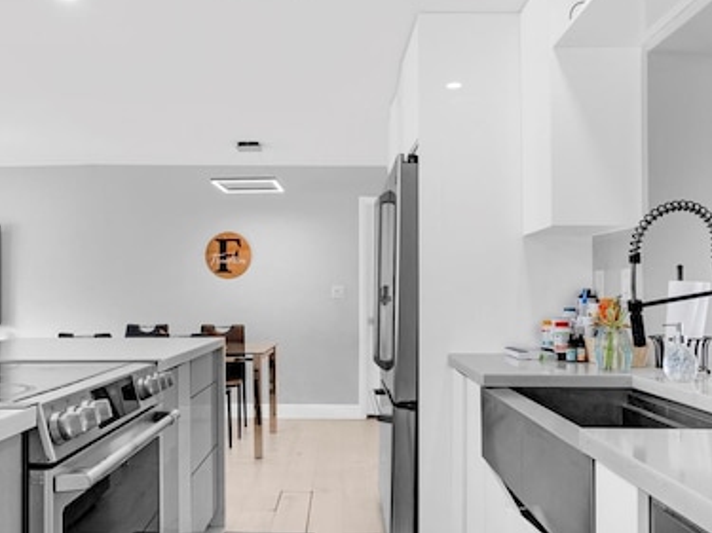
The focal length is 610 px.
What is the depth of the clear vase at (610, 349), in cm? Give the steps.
Endpoints: (612, 327), (612, 371)
Physical size: about 15.1 cm
Apparent size = 371 - 327 = 44 px
Distance = focal length * physical size / apparent size = 610 * 15.1 / 44 = 209.3 cm
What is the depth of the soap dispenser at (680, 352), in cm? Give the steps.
Endpoints: (679, 324), (679, 381)
Physical size: about 16.2 cm
Apparent size = 381 - 324 = 57 px
Distance = focal length * physical size / apparent size = 610 * 16.2 / 57 = 173.4 cm
